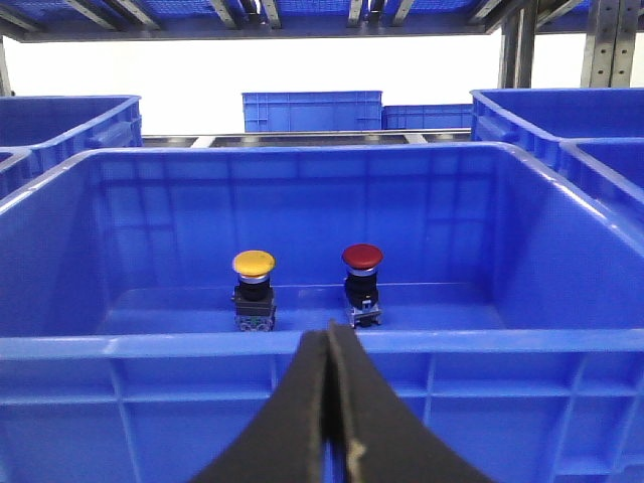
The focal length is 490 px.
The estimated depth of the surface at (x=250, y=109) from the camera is 152.3 cm.
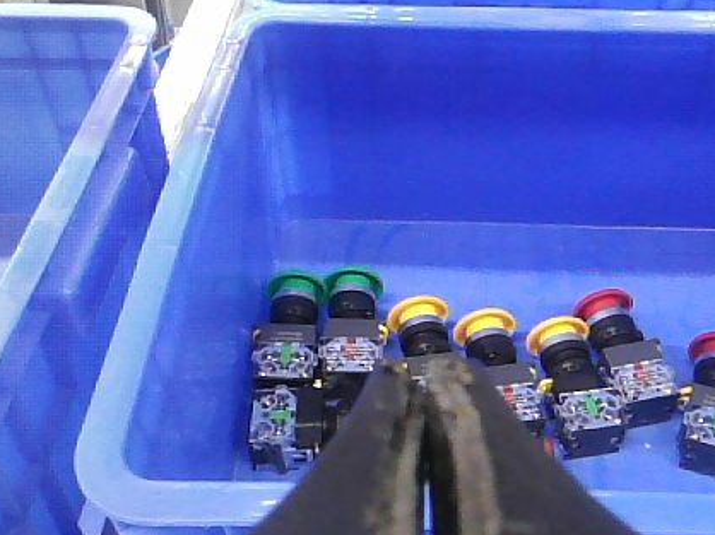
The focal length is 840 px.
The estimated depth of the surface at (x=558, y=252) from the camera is 57.1 cm.
